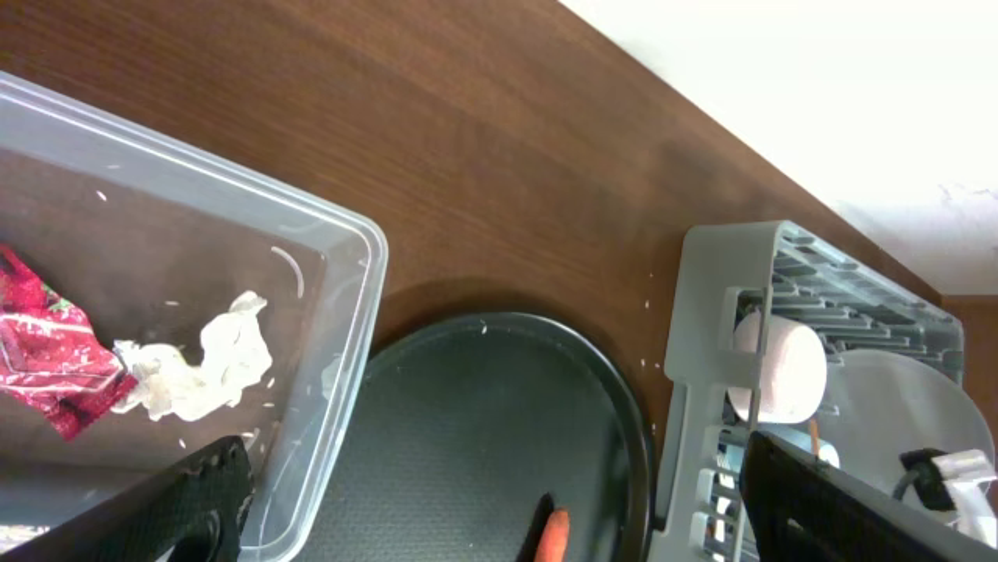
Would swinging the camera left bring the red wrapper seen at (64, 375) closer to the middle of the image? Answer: yes
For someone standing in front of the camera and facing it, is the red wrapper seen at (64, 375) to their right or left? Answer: right
